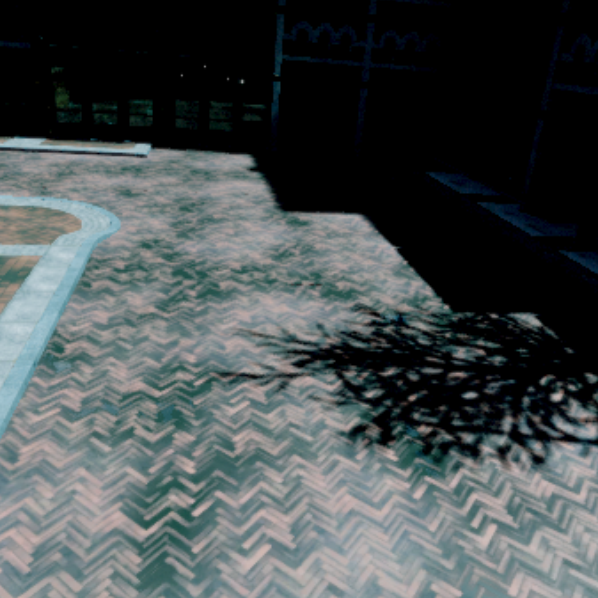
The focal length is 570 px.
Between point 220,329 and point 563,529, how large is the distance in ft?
19.7

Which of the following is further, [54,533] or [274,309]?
[274,309]

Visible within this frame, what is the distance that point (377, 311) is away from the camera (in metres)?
11.3

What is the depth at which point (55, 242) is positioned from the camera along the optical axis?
13.0 meters

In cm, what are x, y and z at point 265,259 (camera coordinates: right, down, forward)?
(-79, -95, 1339)

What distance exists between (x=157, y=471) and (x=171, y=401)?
1.37 meters

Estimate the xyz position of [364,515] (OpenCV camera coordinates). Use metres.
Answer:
(0.73, 2.36, 6.44)

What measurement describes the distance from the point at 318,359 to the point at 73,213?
9358 millimetres

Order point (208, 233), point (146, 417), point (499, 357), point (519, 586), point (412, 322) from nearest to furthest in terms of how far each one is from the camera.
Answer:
1. point (519, 586)
2. point (146, 417)
3. point (499, 357)
4. point (412, 322)
5. point (208, 233)

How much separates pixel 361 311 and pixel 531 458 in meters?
4.50

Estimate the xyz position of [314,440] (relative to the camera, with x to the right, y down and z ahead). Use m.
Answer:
(0.21, 1.82, 7.53)

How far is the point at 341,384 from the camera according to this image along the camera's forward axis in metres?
8.79

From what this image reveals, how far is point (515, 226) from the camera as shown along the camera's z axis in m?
17.3

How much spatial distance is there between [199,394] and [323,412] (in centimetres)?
179

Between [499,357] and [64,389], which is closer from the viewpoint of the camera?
[64,389]

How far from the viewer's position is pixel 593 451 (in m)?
7.73

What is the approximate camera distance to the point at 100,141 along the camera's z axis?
24.9 meters

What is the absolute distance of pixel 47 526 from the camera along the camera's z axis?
19.8 feet

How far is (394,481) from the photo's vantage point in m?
6.95

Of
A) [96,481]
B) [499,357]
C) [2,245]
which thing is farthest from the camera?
[2,245]

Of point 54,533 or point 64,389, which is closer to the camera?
point 54,533

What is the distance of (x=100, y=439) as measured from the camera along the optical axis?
7.27 metres

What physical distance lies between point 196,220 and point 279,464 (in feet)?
32.8
